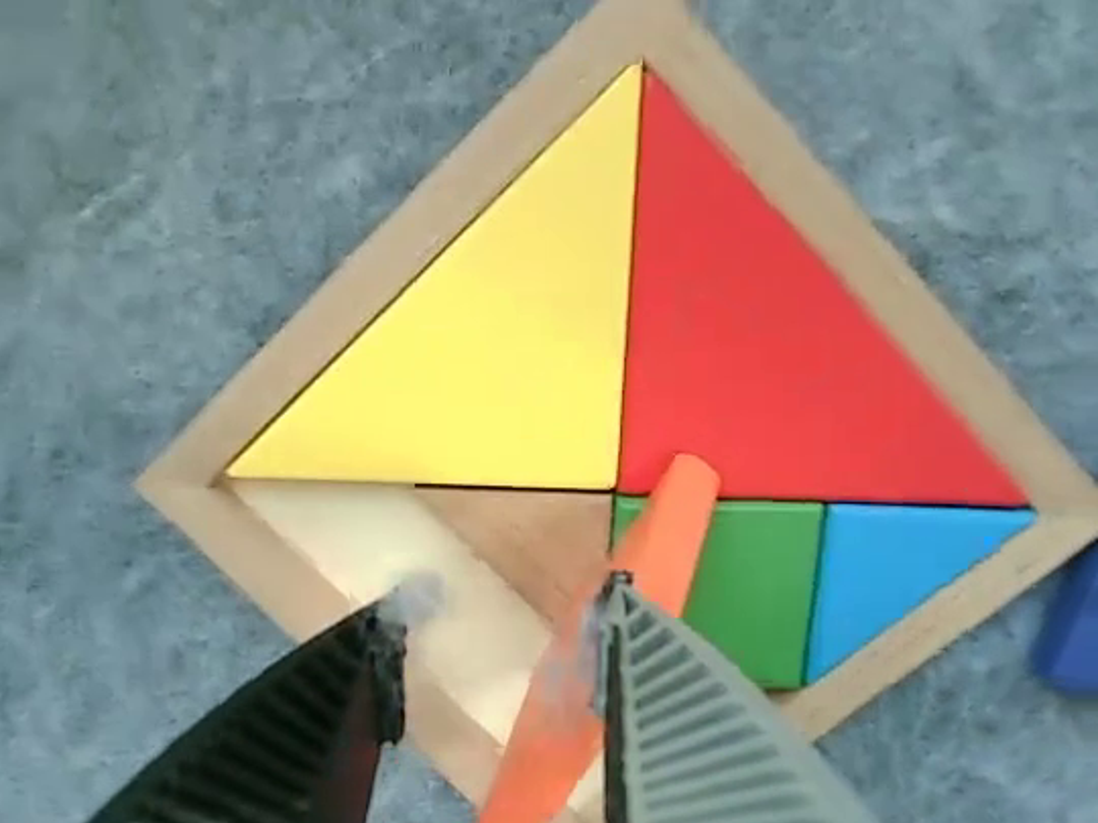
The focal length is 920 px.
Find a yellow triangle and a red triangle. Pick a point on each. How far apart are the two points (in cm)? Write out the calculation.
Yellow triangle: pixel (484, 376), depth ≈ 15.5 cm
Red triangle: pixel (765, 374), depth ≈ 15.2 cm
Gap across the image ≈ 4.6 cm
Depth gap = 15.5 - 15.2 = 0.3 cm
Distance = √(gap across the image² + depth gap²) = √(4.6² + 0.3²) = 4.6 cm
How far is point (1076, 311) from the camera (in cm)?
15.4
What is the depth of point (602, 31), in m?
0.140
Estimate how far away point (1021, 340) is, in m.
0.156
